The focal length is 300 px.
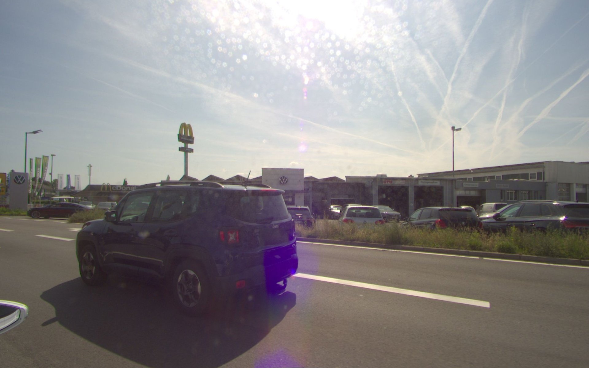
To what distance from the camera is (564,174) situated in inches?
1660

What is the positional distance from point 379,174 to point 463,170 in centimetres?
2526

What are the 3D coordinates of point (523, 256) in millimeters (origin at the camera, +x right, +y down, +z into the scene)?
(5093, 1431, 6703)

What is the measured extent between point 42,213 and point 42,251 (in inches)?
823

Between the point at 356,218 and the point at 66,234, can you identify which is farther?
the point at 66,234

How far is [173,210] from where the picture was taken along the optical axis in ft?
15.1

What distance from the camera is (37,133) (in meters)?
32.5

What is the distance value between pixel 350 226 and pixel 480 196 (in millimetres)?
35186

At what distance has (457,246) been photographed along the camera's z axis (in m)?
7.62

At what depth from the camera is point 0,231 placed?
12.9 meters

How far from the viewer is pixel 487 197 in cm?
3735

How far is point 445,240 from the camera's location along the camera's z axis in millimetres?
7923

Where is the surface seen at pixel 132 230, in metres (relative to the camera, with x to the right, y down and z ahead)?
(-2.34, 0.56, 4.35)

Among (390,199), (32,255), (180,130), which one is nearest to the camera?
(32,255)

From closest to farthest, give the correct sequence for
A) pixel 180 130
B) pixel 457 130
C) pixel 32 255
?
pixel 32 255 → pixel 457 130 → pixel 180 130

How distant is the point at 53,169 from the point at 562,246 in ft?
178

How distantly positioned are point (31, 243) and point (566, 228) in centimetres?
1524

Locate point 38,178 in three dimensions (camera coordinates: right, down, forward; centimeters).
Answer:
(-4648, -198, 5465)

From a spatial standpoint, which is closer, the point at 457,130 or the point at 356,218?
the point at 356,218

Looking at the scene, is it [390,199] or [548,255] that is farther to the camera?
[390,199]

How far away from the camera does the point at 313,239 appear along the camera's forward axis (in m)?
9.40

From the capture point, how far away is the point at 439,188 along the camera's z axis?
37270mm

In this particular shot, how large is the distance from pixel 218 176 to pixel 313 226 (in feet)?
82.7
